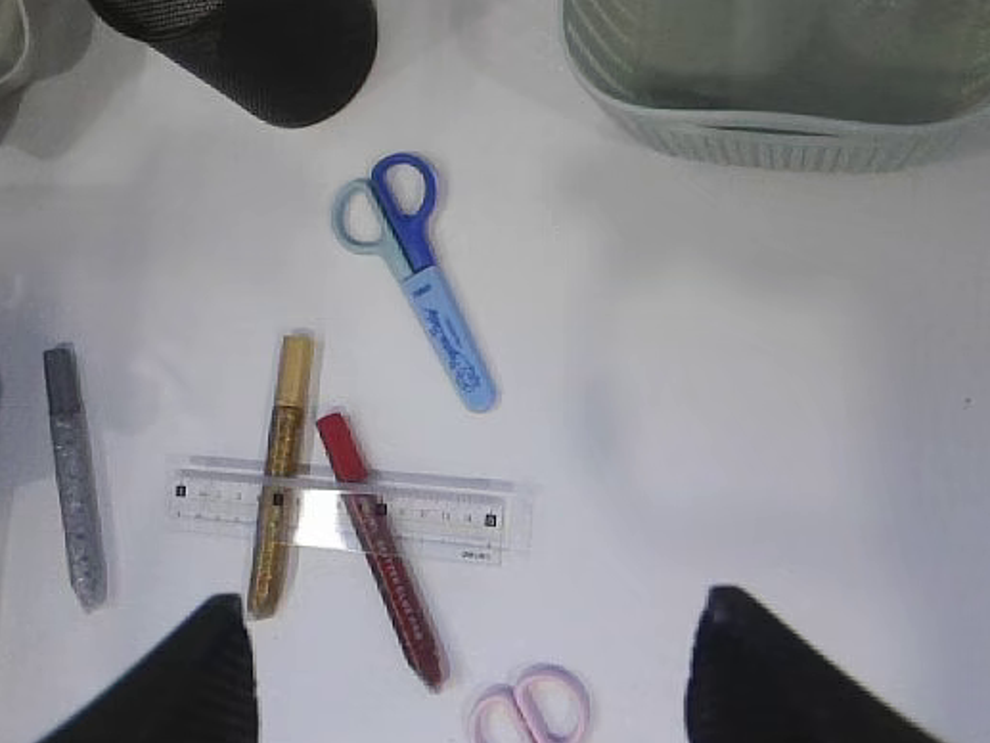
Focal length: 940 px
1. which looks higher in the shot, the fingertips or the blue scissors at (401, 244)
the blue scissors at (401, 244)
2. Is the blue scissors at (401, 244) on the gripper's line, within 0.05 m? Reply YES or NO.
YES
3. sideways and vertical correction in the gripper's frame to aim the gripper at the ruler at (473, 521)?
right by 0.008 m, then down by 0.136 m
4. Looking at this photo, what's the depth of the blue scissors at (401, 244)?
approx. 0.419 m
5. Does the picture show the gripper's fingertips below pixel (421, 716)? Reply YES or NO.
NO
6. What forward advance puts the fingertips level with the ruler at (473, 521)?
approx. 0.252 m
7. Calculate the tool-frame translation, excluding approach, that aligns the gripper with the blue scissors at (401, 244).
left by 0.023 m, then down by 0.029 m
